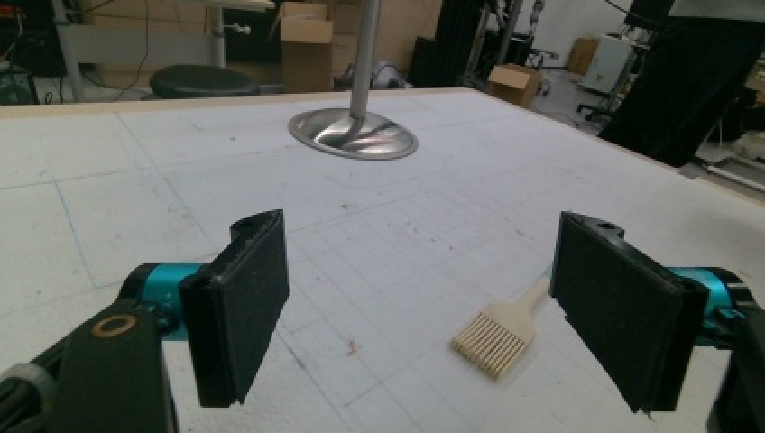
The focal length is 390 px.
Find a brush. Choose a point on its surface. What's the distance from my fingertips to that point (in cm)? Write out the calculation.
Where the fingertips would meet: pixel (416, 242), depth ≈ 11.4 cm
Brush: pixel (493, 341), depth ≈ 21.7 cm
Forward = object depth - fingertip depth = 21.7 - 11.4 = 10.3 cm
Right of the fingertips ≈ 5.2 cm
Down from the fingertips ≈ 6.2 cm
Distance = √(forward² + right² + down²) = √(10.3² + 5.2² + 6.2²) = 13.1 cm
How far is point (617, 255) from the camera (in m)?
0.079
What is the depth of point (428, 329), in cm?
22.0
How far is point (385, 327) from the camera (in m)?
0.215
